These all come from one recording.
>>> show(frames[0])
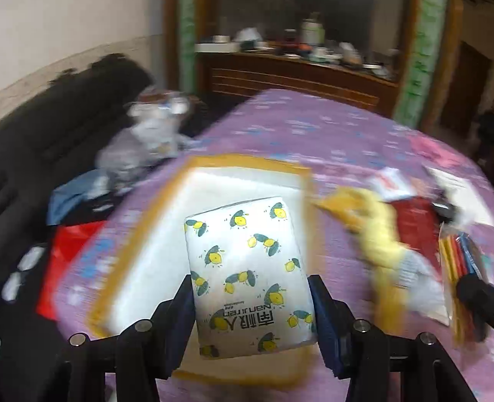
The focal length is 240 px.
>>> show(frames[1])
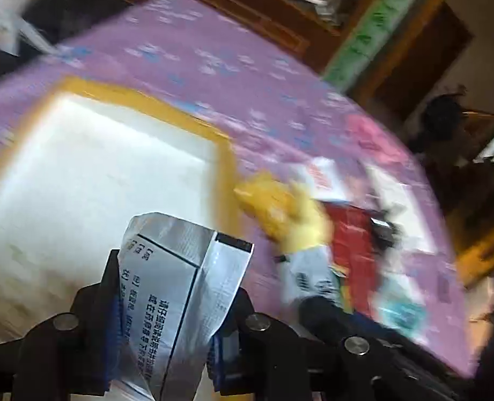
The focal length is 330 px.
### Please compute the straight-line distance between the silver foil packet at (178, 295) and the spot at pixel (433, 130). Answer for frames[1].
3553 mm

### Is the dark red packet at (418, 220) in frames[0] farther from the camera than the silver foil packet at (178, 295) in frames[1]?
yes

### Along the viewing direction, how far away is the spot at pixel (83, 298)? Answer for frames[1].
86 mm

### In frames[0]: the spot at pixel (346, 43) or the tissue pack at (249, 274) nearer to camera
the tissue pack at (249, 274)

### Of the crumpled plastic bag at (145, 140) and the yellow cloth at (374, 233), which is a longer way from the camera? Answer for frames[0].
the crumpled plastic bag

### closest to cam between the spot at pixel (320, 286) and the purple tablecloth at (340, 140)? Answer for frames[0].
the spot at pixel (320, 286)

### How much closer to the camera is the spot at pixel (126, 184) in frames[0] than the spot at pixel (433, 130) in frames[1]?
2161 mm

